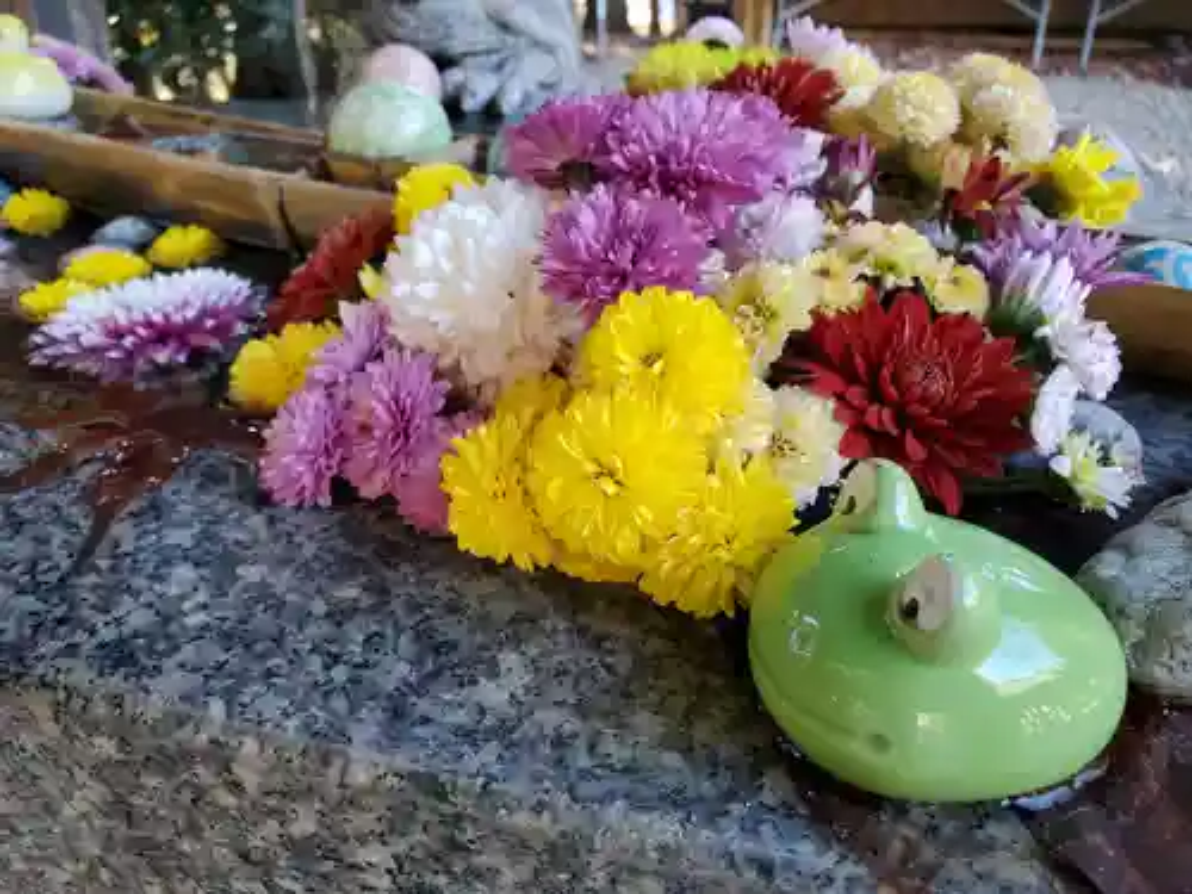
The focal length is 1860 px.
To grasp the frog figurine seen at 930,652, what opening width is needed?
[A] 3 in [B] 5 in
A
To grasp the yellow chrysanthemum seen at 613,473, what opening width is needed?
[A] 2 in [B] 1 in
A
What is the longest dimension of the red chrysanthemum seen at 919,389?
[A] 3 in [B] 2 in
A
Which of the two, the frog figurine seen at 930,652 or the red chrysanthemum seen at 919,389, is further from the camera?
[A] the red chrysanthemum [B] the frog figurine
A
